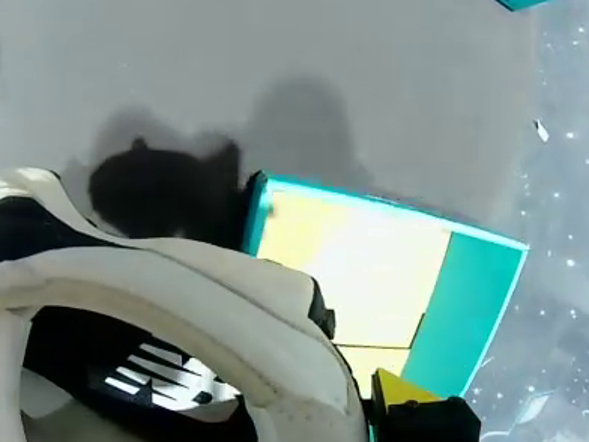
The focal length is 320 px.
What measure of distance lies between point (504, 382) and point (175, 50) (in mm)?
863

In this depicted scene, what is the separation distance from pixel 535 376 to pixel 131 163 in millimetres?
942

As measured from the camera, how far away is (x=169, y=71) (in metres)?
0.333

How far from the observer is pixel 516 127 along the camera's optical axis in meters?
0.407

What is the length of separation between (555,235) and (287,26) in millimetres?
590

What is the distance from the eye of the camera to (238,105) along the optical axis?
0.354 meters

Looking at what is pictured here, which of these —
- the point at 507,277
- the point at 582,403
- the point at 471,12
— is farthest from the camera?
the point at 582,403

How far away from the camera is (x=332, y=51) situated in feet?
1.162

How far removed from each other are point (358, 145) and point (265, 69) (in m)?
0.148

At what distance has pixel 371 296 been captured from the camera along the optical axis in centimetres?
42.6

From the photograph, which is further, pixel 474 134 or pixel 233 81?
pixel 474 134

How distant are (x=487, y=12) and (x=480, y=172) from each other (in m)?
0.273

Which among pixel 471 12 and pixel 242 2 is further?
pixel 471 12

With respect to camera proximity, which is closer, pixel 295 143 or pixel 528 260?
pixel 295 143

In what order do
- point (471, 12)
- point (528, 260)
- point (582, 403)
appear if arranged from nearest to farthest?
point (471, 12) → point (528, 260) → point (582, 403)

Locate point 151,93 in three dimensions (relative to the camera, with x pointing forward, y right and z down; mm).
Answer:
(335, -176, -153)

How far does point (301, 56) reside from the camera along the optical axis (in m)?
0.351

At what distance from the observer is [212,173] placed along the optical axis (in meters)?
0.367

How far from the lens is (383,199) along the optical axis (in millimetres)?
402

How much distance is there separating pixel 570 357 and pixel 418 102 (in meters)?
0.821

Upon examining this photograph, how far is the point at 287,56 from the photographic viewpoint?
34.9 cm

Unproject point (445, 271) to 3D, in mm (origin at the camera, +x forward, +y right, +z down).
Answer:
(418, 216, 70)

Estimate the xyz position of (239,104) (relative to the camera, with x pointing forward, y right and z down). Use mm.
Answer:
(355, -68, -136)
